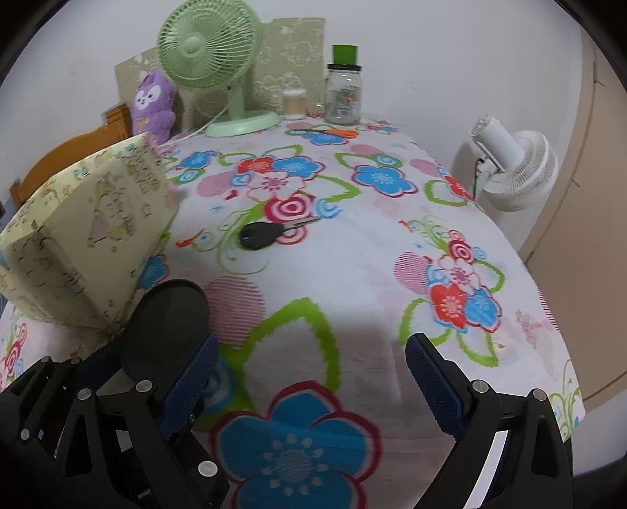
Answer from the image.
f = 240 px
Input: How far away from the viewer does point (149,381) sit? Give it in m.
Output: approximately 0.066 m
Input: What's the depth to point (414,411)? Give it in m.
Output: approximately 0.105 m
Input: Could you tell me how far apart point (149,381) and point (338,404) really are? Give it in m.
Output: approximately 0.091 m
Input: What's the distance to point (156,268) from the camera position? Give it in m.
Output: approximately 0.177 m
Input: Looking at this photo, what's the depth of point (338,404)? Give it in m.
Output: approximately 0.111 m
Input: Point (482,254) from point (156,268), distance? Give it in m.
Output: approximately 0.293 m
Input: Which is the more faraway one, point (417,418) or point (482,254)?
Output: point (482,254)
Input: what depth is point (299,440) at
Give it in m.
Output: approximately 0.098 m
